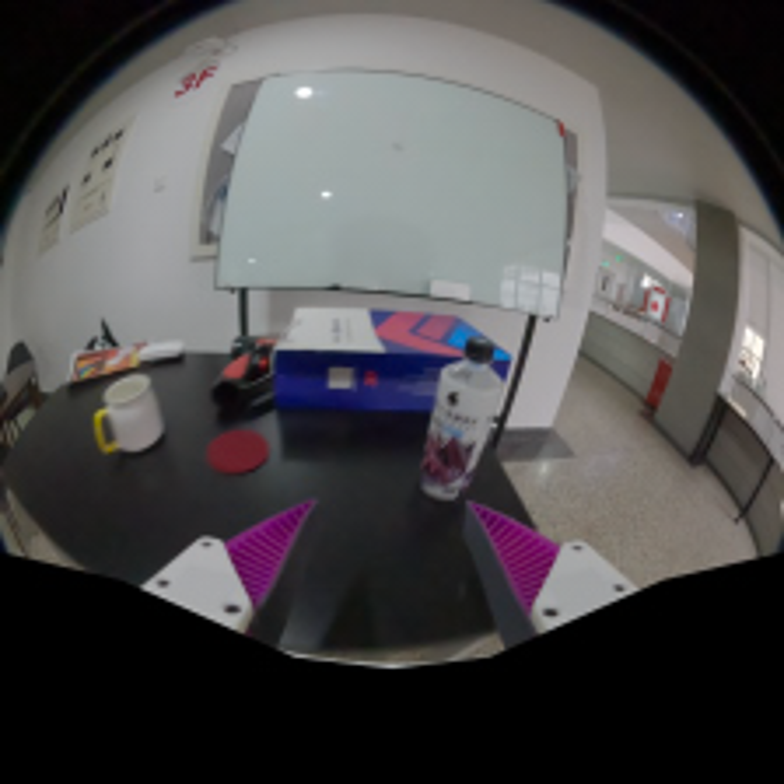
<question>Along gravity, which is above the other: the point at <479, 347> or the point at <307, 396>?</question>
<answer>the point at <479, 347></answer>
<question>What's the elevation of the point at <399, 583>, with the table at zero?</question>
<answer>0.0 cm</answer>
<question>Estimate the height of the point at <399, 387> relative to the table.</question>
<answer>4.1 cm</answer>
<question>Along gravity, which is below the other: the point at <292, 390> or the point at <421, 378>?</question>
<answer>the point at <292, 390></answer>
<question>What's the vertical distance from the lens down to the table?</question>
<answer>26.8 cm</answer>
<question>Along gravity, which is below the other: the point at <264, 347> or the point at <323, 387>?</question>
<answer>the point at <323, 387></answer>
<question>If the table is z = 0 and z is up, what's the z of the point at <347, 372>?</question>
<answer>6.3 cm</answer>
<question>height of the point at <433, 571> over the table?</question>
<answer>0.0 cm</answer>
